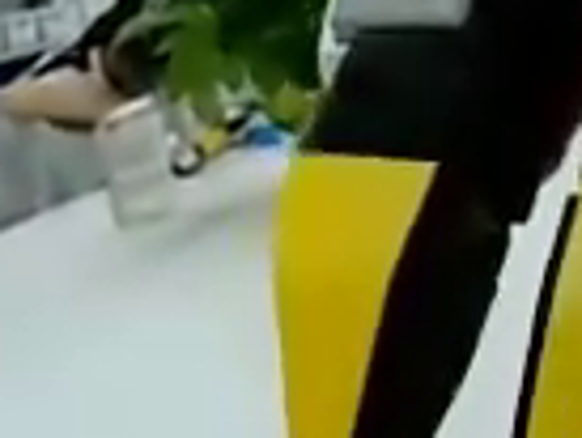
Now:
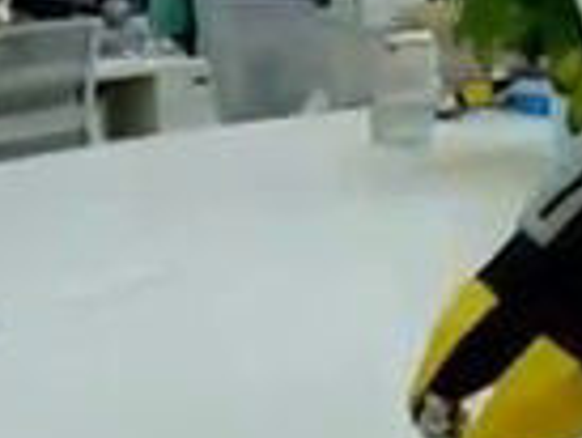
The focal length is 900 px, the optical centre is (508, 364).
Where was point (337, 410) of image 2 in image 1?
out of view
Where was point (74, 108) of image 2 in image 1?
out of view
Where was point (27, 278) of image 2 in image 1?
out of view
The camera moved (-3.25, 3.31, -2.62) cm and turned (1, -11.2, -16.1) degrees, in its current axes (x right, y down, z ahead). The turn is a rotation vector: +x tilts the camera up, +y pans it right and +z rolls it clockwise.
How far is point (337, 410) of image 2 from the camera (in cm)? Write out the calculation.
Match in image 1: out of view, so can't triangulate
Depth: about 39.8 cm
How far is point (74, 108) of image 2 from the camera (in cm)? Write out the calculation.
Match in image 1: out of view, so can't triangulate
Depth: about 282.4 cm
